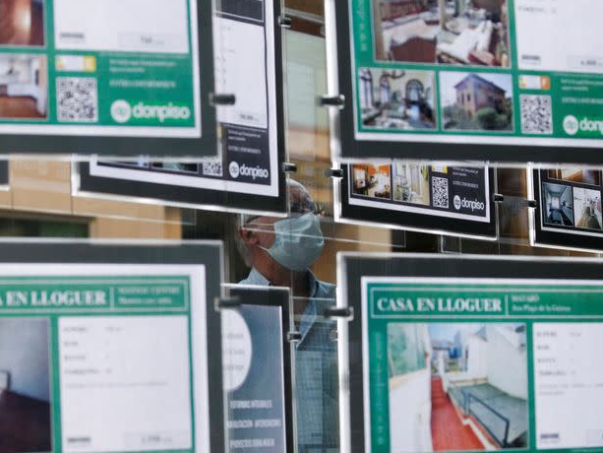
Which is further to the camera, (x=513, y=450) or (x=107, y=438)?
(x=513, y=450)

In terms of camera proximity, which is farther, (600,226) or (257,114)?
(600,226)

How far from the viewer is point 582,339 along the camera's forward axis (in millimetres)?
4110

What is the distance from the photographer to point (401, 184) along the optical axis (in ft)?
13.9

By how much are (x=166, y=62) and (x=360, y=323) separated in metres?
1.00

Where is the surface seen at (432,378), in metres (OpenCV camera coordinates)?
(0.40, 0.47, 3.91)

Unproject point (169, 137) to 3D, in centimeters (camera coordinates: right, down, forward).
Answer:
(-37, -25, 350)

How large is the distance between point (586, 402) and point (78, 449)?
1718mm

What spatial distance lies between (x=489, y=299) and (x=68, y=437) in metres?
1.45

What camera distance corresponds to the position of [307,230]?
4043mm

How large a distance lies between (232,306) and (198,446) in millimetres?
433

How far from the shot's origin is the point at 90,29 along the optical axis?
3444 millimetres

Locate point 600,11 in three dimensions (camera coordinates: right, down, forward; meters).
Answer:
(1.02, -0.73, 4.31)

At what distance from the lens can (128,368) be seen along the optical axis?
11.0 feet

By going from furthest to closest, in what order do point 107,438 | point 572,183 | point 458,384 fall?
1. point 572,183
2. point 458,384
3. point 107,438

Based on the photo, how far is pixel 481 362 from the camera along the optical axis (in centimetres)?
397

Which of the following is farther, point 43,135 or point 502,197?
point 502,197

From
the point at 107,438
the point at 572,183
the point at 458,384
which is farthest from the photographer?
the point at 572,183

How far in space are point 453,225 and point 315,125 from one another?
2.08 ft

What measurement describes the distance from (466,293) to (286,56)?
96 centimetres

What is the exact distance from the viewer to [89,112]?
3.42 meters

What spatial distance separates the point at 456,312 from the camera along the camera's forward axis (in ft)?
13.0

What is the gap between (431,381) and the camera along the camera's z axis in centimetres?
391
